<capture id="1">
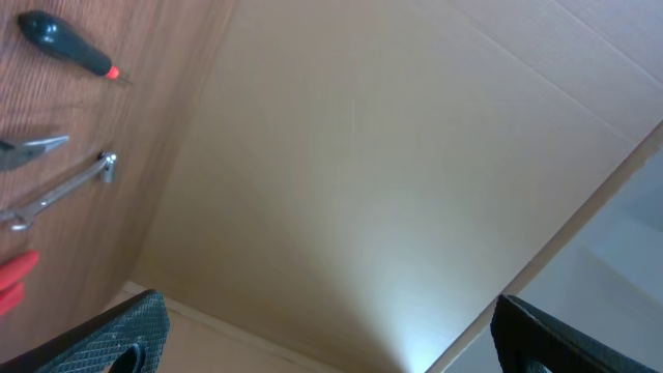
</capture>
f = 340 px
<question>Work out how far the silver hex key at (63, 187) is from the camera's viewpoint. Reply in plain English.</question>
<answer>The camera is 11.5 inches from the silver hex key at (63, 187).</answer>
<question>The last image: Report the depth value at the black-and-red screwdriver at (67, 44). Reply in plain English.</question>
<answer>The camera is 8.0 inches from the black-and-red screwdriver at (67, 44).</answer>
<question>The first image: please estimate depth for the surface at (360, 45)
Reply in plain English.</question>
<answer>That's 21.1 inches.</answer>
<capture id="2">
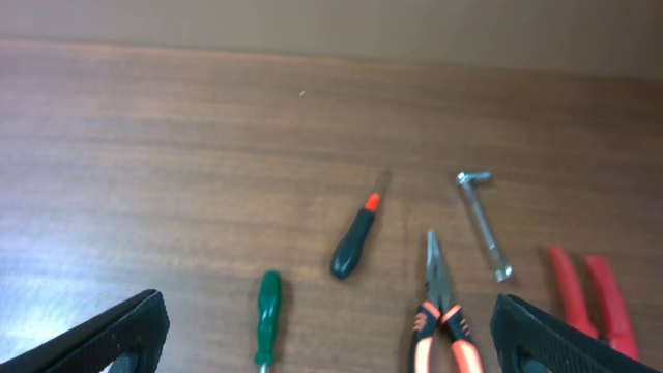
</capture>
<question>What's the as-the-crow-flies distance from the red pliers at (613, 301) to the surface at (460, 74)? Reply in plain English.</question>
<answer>My estimate is 14.6 inches.</answer>
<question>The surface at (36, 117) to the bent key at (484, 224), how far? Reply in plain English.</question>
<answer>It's about 21.4 inches.</answer>
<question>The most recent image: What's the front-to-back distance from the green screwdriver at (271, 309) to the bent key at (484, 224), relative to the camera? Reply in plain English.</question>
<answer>Close to 2.8 inches.</answer>
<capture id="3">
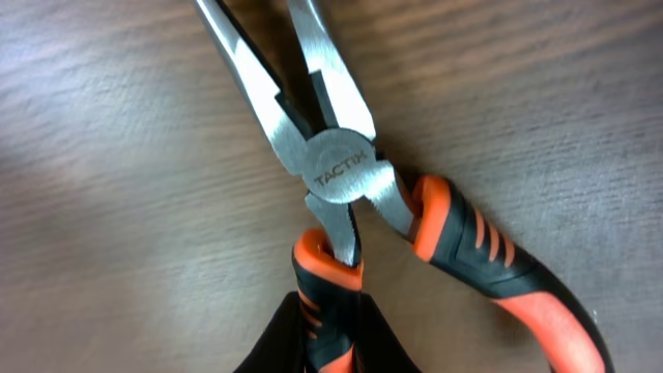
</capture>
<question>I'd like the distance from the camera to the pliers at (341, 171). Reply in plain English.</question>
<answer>2.8 inches or so.</answer>
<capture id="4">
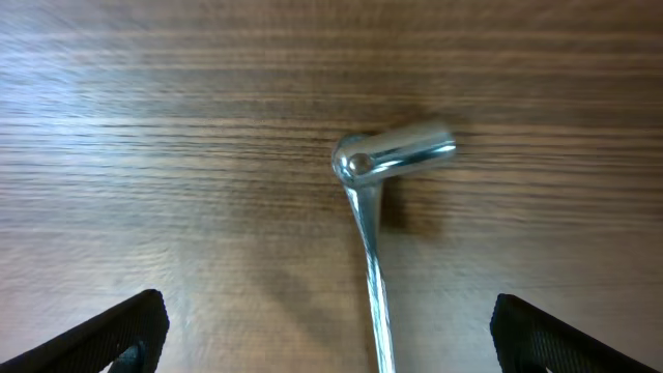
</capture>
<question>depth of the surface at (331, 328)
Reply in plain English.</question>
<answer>Its depth is about 5.0 inches.</answer>
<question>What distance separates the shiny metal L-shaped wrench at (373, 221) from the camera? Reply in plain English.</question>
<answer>That's 4.4 inches.</answer>
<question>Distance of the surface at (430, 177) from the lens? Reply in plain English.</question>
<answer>Roughly 4.5 inches from the viewpoint.</answer>
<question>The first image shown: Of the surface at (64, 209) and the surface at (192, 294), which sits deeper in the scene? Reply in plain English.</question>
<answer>the surface at (192, 294)</answer>
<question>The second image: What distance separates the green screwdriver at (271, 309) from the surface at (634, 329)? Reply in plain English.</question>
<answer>Best guess: 11.9 inches.</answer>
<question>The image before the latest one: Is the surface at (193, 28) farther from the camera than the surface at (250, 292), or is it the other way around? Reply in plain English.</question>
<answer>The surface at (250, 292) lies farther out.</answer>
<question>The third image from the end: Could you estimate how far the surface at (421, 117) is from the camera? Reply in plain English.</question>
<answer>Close to 17.8 inches.</answer>
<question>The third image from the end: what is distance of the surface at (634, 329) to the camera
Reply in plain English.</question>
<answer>The depth is 11.0 inches.</answer>
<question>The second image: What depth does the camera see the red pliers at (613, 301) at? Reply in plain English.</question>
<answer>10.9 inches or so.</answer>
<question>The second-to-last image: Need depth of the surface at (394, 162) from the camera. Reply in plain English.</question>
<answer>Maybe 3.3 inches.</answer>
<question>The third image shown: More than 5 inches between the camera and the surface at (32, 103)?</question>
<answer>no</answer>
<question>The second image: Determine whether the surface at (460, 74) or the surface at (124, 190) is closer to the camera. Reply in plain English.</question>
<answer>The surface at (124, 190) is nearer the lens.</answer>
